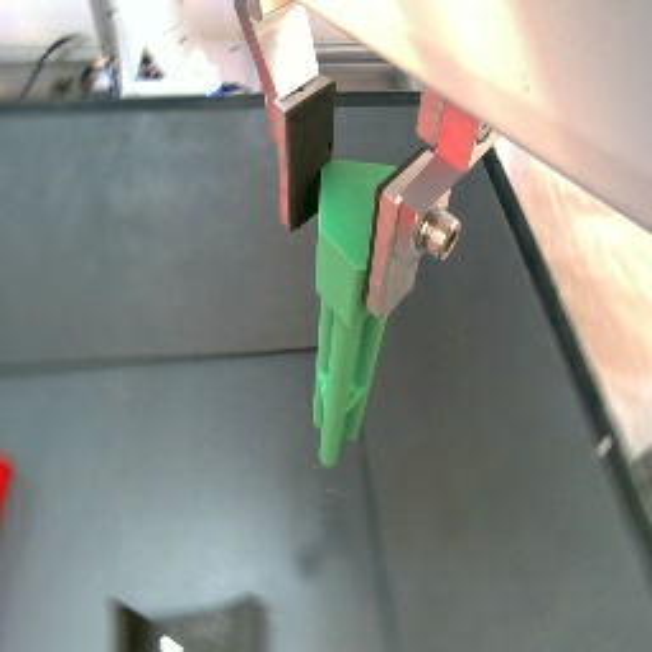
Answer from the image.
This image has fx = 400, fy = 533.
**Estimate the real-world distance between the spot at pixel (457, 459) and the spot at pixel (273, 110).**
roughly 29.9 cm

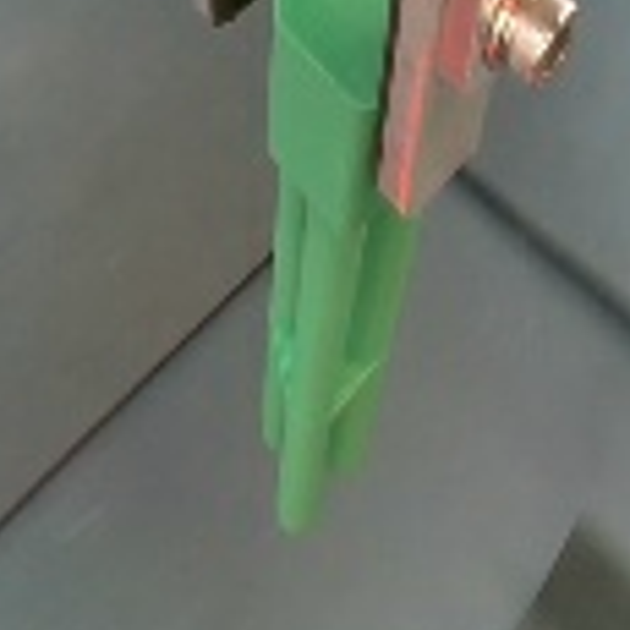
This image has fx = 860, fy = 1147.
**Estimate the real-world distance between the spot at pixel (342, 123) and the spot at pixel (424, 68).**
roughly 2.1 cm

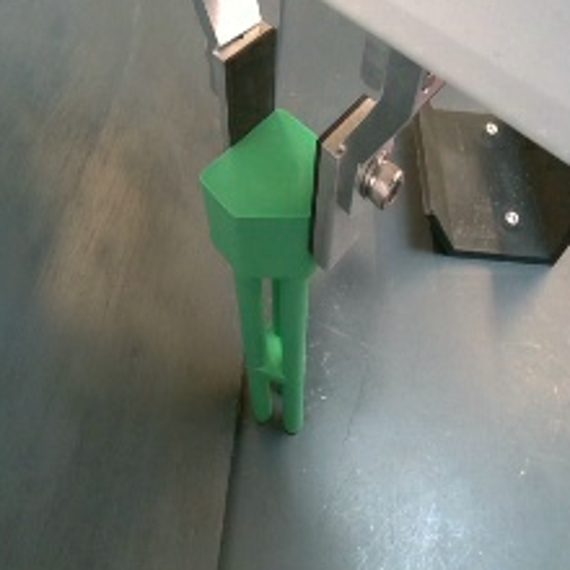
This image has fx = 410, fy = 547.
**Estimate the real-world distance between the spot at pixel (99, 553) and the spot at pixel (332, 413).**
roughly 14.1 cm

